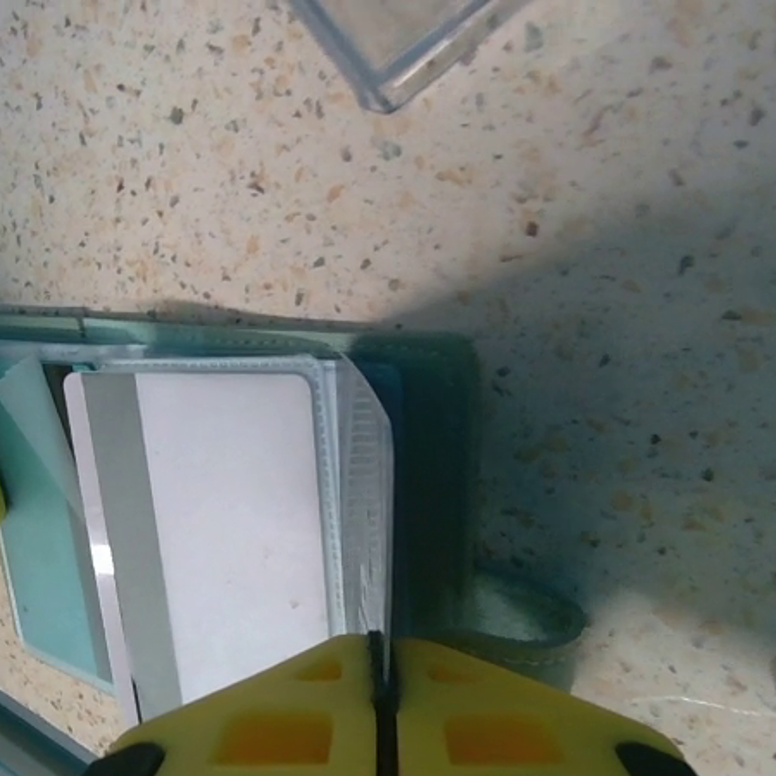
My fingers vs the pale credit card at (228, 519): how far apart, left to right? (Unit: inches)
left by 1.3
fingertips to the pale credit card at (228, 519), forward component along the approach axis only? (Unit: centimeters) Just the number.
4.7
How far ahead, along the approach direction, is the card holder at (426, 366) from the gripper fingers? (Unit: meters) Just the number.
0.039
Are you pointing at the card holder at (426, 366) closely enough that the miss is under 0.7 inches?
Nope
